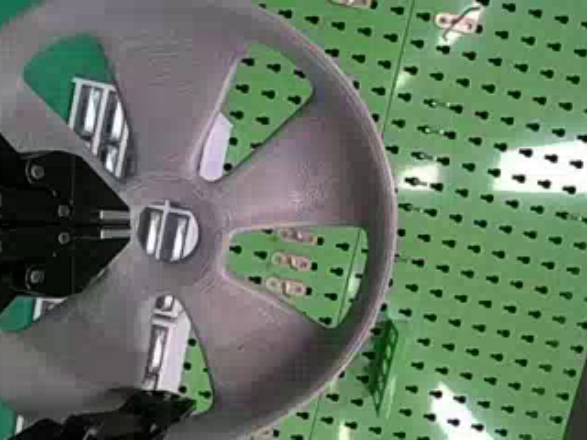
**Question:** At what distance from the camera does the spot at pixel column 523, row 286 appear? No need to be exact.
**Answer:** 76 centimeters

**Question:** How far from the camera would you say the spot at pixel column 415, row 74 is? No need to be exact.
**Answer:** 74 centimeters

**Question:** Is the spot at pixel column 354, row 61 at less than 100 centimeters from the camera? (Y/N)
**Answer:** Y

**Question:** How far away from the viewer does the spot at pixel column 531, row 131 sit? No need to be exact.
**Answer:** 75 centimeters

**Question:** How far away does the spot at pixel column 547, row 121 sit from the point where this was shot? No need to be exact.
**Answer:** 74 centimeters

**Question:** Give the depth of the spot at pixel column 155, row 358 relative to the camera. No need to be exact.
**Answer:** 60 centimeters

